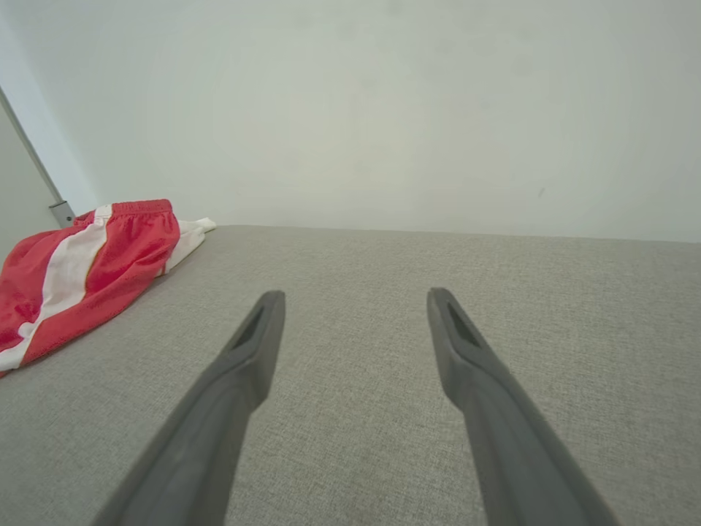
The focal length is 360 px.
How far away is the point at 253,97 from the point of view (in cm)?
64.6

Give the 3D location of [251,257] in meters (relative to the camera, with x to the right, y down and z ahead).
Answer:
(-0.117, -0.006, 0.435)

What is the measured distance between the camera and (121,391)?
0.874 feet

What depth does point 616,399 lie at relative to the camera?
0.170 m

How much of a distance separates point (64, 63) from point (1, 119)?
0.204 m

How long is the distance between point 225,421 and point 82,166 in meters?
1.184

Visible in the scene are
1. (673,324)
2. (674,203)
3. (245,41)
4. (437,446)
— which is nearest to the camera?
(437,446)

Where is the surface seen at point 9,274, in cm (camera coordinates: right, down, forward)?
(-35.1, 1.2, 37.4)

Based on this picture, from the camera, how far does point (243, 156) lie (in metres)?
0.718

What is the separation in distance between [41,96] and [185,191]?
469 millimetres

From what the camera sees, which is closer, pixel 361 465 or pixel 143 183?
pixel 361 465

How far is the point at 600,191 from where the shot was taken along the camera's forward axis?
452mm

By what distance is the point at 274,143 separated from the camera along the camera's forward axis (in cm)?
66.8

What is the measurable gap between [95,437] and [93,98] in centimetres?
88.1

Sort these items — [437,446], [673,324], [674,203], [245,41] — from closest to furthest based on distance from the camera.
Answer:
[437,446], [673,324], [674,203], [245,41]

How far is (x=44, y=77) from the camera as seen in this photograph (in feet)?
2.969

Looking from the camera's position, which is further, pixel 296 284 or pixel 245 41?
pixel 245 41

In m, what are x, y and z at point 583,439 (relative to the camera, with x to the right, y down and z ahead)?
(0.112, 0.084, 0.158)

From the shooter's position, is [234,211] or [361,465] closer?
[361,465]

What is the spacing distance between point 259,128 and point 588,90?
0.512m

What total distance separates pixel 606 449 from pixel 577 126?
41.7cm

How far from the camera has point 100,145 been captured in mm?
913

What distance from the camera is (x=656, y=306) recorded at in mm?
222
